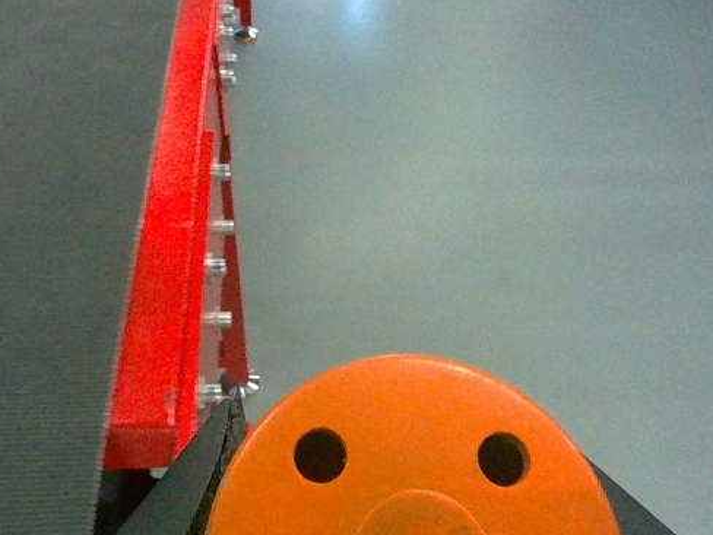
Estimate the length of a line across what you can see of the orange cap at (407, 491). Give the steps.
True span ≈ 4.4 cm
Edge pixels: (219, 491), (602, 491)
Span in pixels = 602 − 219 = 383 px
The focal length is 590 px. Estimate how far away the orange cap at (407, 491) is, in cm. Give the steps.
Depth = focal length × true span / span in pixels = 590 × 4.4 / 383 = 6.8 cm
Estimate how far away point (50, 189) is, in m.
0.356
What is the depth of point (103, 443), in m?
0.251
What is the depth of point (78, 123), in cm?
40.1
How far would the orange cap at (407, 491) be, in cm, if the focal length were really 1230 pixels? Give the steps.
Depth = focal length × true span / span in pixels = 1230 × 4.4 / 383 = 14.1 cm
